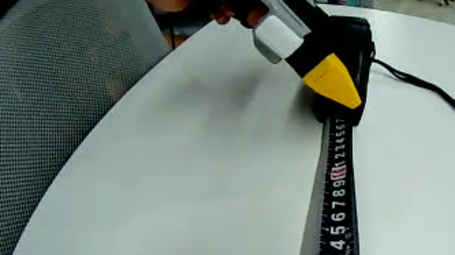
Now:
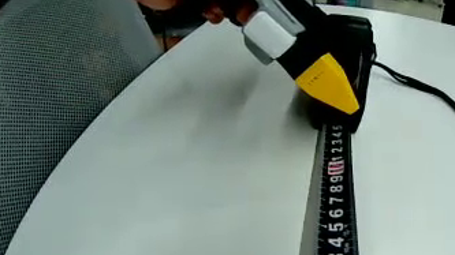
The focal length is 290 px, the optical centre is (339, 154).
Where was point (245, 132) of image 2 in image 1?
[252, 127]
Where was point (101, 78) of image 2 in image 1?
[110, 75]
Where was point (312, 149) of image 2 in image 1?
[316, 144]
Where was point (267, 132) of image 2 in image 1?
[273, 127]
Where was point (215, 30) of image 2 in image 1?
[221, 30]
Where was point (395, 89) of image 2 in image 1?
[394, 85]
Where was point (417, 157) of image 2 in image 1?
[415, 150]
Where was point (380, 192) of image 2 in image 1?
[380, 182]
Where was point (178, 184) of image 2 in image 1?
[189, 175]
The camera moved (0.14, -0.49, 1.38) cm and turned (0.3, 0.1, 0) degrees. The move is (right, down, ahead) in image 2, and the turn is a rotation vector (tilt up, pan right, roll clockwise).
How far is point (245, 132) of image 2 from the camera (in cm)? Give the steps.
Match in image 1: (252, 127)
Lens distortion: small
Without the rotation = (252, 127) rotated by (-0.3, -0.1, 0) degrees = (251, 129)
Shift in x = 251 - 245 = 6 px, too small to triangulate
Depth by eye ≈ 23.8 cm
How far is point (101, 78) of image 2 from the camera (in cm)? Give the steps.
Match in image 1: (110, 75)
Lens distortion: too large to triangulate
Depth by eye ≈ 26.1 cm
